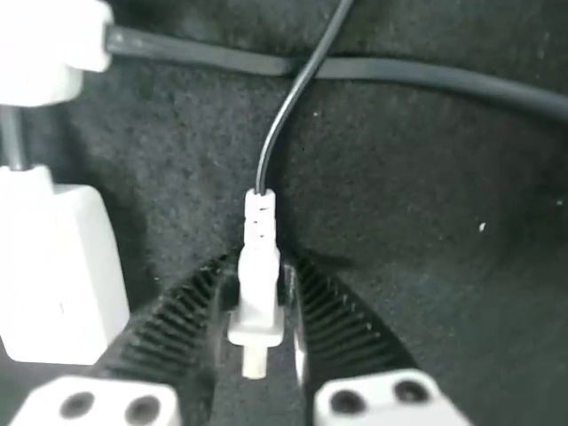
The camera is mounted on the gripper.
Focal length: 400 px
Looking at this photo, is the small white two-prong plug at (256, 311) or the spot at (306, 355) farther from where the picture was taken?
small white two-prong plug at (256, 311)
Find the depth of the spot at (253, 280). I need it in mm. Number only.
107
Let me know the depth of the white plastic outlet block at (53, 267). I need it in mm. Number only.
100
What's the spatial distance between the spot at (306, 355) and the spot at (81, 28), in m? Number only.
0.078
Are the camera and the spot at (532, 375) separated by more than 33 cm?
No
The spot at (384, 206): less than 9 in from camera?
Yes
